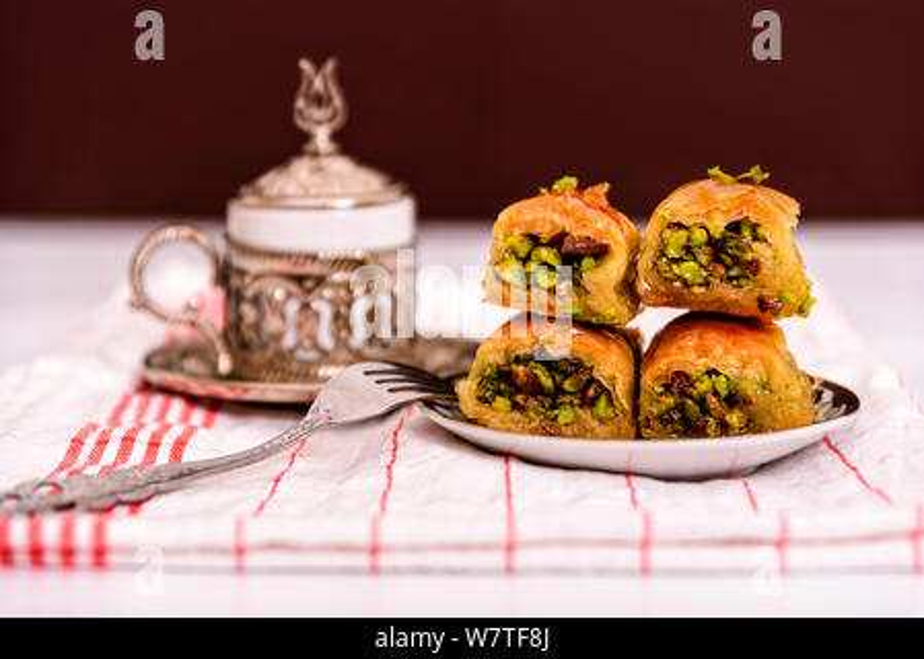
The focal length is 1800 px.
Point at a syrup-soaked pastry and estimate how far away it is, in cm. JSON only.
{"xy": [554, 379], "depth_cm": 50.5}
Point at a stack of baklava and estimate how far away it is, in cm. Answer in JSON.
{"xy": [610, 291], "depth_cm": 50.5}
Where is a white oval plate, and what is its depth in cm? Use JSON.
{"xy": [663, 447], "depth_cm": 47.7}
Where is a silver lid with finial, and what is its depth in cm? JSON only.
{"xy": [322, 186], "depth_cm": 59.8}
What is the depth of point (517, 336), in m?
0.507
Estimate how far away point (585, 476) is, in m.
0.484
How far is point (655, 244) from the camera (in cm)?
50.3
